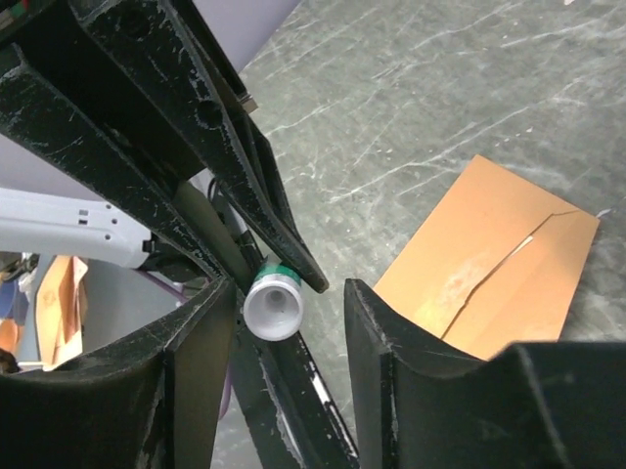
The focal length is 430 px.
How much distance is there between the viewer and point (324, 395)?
46.2cm

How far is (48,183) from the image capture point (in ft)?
2.265

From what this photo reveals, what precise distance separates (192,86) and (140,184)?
0.120 ft

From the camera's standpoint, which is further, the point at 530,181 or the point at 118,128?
the point at 530,181

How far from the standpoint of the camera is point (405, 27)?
1.680ft

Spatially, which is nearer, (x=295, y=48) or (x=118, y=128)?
(x=118, y=128)

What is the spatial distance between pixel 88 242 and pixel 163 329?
37.7 cm

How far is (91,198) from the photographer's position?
74.5 cm

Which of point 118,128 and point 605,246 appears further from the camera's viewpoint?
point 605,246

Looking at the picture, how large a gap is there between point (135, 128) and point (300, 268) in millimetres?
76

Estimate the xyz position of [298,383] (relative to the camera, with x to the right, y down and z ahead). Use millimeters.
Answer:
(-17, 170, 483)

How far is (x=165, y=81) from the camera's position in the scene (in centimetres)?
12.2

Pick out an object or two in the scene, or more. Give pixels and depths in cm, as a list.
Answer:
- envelope (491,264): 39.1 cm

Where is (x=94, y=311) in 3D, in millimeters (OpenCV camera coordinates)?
(-397, 139, 761)

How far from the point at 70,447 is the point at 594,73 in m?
0.469

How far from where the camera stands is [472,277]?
0.397 meters

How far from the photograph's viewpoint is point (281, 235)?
0.154 meters

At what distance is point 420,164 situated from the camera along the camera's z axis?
460 millimetres
